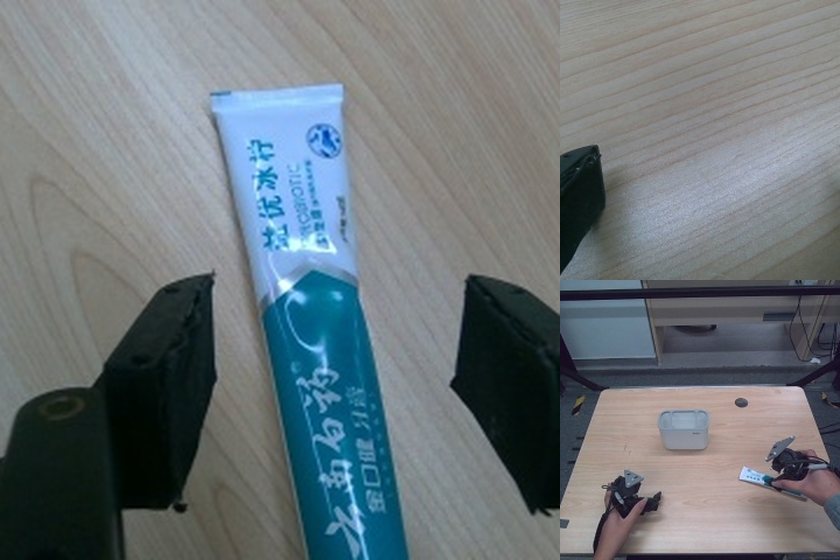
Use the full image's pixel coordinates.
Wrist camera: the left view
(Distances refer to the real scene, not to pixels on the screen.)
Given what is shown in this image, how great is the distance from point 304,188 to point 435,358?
0.077m

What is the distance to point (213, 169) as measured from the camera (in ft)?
0.589

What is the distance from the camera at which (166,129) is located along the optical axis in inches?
7.05

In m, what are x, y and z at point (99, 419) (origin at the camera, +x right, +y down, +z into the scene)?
(-0.023, 0.018, 0.065)

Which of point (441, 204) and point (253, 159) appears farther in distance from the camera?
point (441, 204)

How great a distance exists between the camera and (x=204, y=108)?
0.182 m

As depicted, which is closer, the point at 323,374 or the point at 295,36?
the point at 323,374

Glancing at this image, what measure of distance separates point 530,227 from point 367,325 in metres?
0.076

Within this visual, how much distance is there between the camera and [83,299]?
0.169m

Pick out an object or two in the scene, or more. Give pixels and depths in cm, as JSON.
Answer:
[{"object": "toothpaste tube", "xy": [316, 351], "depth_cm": 15.5}]

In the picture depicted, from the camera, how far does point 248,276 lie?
0.580 ft

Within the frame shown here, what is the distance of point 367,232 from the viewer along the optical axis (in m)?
0.184

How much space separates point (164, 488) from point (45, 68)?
6.29 inches

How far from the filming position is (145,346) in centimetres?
7.4

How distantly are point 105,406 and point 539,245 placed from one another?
6.95 inches

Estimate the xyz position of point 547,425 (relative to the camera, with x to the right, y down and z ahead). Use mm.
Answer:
(37, 20, 70)

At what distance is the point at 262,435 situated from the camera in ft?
0.564
